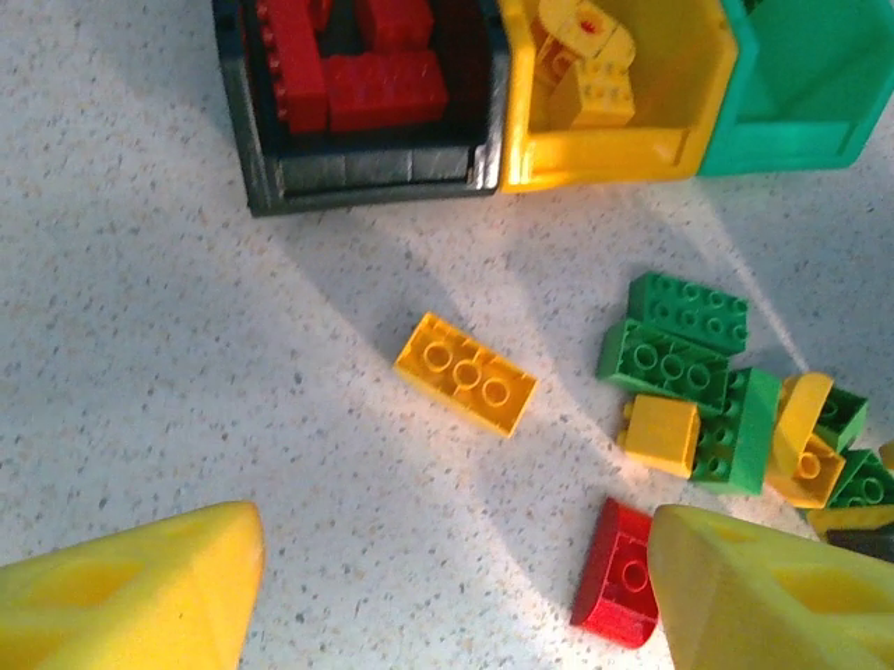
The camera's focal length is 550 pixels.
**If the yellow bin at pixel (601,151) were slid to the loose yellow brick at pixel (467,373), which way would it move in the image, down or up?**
down

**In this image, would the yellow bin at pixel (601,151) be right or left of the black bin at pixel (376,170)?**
right

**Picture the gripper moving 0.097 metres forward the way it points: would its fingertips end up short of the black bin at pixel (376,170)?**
yep

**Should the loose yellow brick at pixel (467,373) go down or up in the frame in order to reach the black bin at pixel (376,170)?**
up

